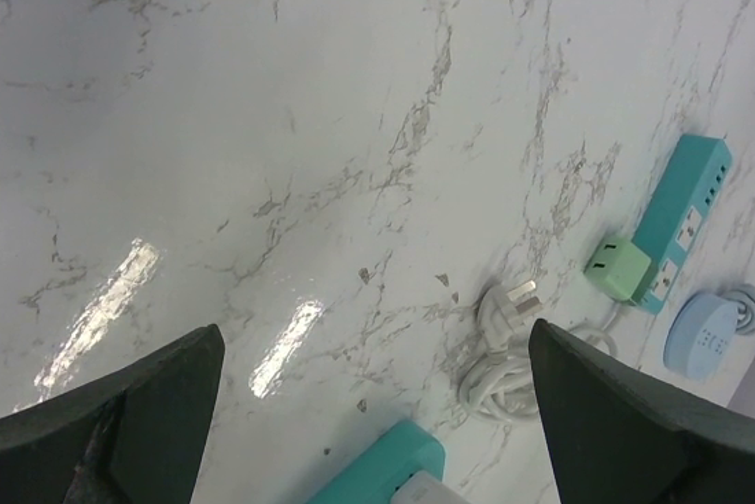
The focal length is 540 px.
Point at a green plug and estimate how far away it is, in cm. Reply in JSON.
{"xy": [617, 268], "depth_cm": 41.9}
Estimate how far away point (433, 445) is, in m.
0.34
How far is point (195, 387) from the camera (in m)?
0.13
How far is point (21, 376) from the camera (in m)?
0.20
